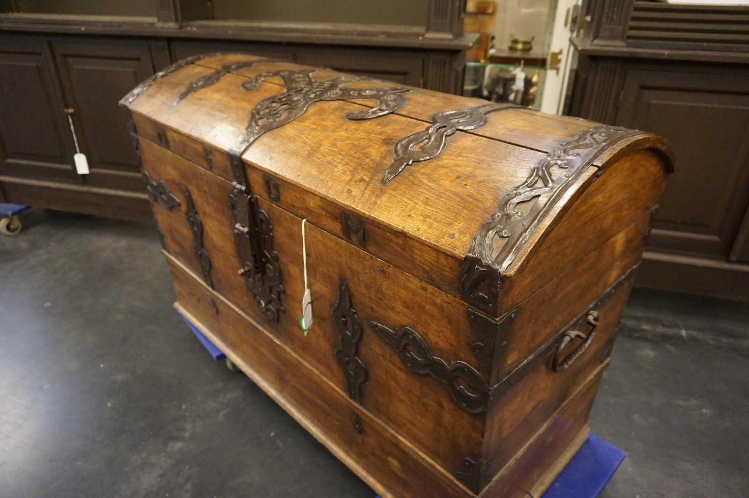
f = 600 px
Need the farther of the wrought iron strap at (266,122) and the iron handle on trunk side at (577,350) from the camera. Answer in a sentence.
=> Looking at the wrought iron strap at (266,122) and the iron handle on trunk side at (577,350), the one further back is the wrought iron strap.
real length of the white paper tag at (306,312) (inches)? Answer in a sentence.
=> End to end, the white paper tag at (306,312) spans about 3.1in.
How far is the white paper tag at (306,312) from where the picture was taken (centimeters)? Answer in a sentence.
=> In camera coordinates, the white paper tag at (306,312) has a depth of 102.0cm.
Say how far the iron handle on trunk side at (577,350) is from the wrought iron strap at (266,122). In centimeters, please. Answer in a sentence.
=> The straight-line distance between the iron handle on trunk side at (577,350) and the wrought iron strap at (266,122) is 65.0cm.
